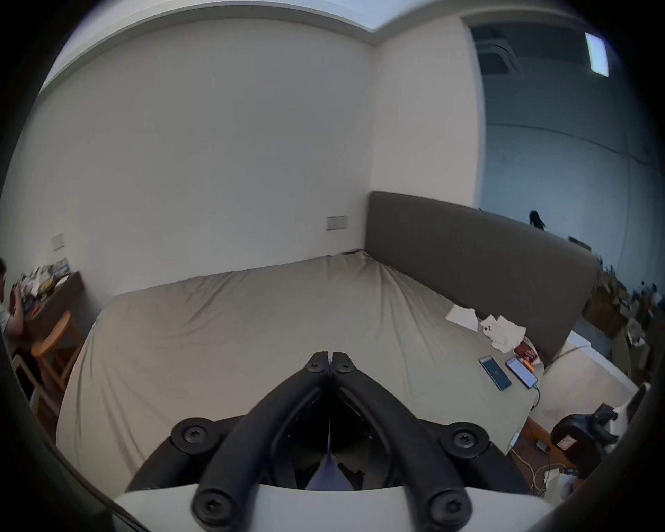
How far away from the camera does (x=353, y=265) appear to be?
1.35m

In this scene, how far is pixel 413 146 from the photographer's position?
1008 mm

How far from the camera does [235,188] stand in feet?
3.33

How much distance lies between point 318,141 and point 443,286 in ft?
3.87

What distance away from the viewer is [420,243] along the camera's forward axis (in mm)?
1067

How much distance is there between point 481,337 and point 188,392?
1145 millimetres

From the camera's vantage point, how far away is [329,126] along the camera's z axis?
1.12 m

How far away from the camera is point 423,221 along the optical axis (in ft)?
3.34

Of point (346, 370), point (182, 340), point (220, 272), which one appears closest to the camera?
point (346, 370)

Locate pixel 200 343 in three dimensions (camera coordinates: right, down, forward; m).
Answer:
(-0.528, 0.304, 0.636)

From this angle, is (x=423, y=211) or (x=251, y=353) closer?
(x=251, y=353)

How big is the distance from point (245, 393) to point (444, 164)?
4.375 feet

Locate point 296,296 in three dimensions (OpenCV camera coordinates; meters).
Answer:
(-0.184, 0.151, 0.992)

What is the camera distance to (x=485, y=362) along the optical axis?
0.55 m

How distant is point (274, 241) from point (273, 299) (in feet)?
1.51

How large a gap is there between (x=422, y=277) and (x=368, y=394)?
115.8cm

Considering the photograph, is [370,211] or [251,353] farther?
[370,211]

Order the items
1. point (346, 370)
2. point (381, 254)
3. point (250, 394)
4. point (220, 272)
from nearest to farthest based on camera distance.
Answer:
point (346, 370) → point (250, 394) → point (220, 272) → point (381, 254)

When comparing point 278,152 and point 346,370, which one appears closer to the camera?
point 346,370

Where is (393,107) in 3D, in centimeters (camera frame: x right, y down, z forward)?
(41.5, -109.7, 102.4)

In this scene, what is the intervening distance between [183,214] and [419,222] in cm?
137.6

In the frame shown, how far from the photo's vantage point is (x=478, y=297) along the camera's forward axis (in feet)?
2.56

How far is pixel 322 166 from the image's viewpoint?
1.22m
